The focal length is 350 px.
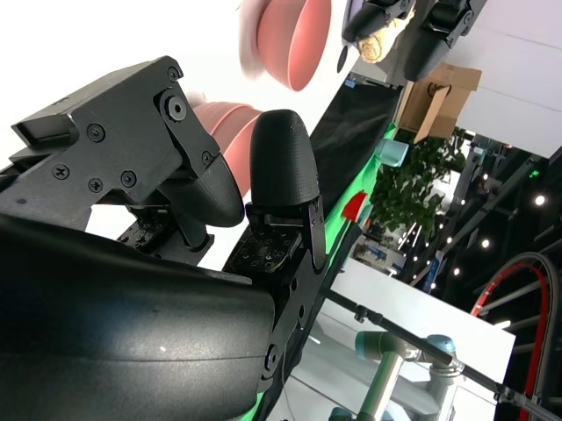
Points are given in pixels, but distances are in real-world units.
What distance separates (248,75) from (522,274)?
4.427 meters

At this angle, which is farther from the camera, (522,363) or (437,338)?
(522,363)

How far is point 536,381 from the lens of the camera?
2.730 metres

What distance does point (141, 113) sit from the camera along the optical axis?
0.252 feet

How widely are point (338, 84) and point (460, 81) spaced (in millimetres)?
1329

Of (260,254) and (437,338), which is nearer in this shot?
(260,254)

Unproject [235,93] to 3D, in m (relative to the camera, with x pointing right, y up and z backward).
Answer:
(-0.058, 0.146, -0.422)

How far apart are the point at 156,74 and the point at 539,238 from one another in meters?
4.591

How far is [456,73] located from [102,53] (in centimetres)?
203.3

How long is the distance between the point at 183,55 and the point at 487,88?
217.0 cm

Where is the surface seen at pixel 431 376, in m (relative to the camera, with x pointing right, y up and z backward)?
(0.592, -0.655, -1.372)

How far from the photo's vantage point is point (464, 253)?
15.552 feet

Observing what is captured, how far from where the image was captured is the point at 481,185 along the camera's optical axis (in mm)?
4614

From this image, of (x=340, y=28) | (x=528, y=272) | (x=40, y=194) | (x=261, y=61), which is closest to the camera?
(x=40, y=194)

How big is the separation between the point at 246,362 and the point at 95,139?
0.057 m

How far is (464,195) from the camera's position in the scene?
4.666m

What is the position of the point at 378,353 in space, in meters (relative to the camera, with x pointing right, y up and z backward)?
(0.364, -0.543, -1.327)

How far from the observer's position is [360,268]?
1.773 metres

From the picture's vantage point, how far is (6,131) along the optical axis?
19.5 centimetres

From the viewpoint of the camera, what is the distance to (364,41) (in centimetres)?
66.8

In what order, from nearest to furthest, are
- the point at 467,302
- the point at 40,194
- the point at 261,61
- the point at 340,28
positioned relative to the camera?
1. the point at 40,194
2. the point at 261,61
3. the point at 340,28
4. the point at 467,302

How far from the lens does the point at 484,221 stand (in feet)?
15.190

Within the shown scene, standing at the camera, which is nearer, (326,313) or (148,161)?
(148,161)
